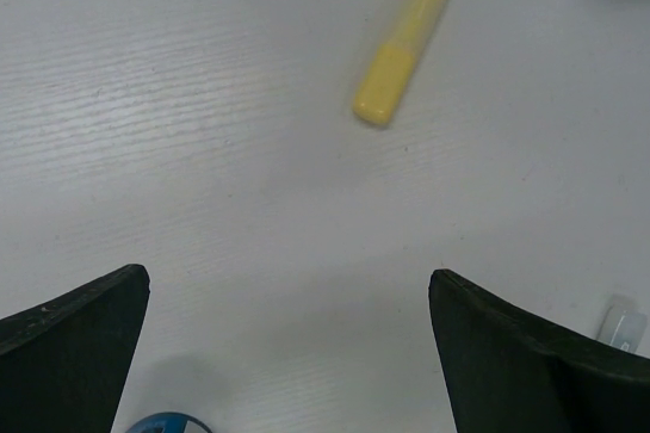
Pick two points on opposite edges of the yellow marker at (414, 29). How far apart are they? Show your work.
Actual span ≈ 2.0 cm
Opposite edges: (397, 21), (428, 36)
Apparent span = √((428 - 397)² + (36 - 21)²) = 34 px
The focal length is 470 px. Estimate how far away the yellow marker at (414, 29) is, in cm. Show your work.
Depth = focal length × actual span / apparent span = 470 × 2.0 / 34 = 27.6 cm
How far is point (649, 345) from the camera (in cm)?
30.6
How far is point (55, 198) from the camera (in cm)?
26.6
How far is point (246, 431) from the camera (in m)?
0.286
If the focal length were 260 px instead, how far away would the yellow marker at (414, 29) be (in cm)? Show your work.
Depth = focal length × actual span / apparent span = 260 × 2.0 / 34 = 15.3 cm
